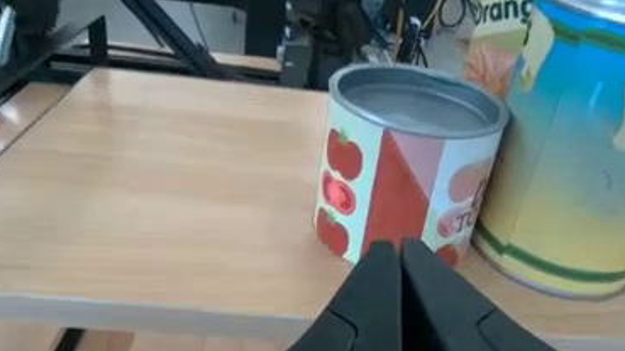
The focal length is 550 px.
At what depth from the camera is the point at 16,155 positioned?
0.245 metres

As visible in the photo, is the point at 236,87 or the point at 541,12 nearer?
the point at 541,12

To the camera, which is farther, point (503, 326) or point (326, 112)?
point (326, 112)

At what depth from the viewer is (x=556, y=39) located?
0.169 m

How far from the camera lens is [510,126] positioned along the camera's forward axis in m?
0.193

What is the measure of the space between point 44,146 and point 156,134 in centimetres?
5.0

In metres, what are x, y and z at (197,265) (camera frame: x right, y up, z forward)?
(-0.040, -0.031, 0.194)

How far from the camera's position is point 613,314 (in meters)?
0.191

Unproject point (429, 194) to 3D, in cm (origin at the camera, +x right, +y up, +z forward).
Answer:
(3.9, -0.6, 18.0)

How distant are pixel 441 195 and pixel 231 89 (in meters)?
0.192

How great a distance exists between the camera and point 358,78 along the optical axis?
21.7 cm

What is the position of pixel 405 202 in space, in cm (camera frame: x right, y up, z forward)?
(3.1, -0.9, 18.3)

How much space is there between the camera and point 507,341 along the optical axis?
6.4 centimetres

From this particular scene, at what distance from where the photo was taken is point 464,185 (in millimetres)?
183

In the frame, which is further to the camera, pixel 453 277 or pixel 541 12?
pixel 541 12

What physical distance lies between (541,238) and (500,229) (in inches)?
0.62

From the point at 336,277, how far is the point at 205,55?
0.546 meters

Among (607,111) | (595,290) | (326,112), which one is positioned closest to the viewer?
(607,111)

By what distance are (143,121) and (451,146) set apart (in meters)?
0.175

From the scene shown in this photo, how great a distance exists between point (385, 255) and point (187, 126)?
21.2 centimetres

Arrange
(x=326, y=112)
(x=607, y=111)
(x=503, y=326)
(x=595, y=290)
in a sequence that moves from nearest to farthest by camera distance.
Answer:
(x=503, y=326) → (x=607, y=111) → (x=595, y=290) → (x=326, y=112)

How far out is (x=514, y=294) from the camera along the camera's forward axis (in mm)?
196

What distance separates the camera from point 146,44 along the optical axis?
29.61 inches
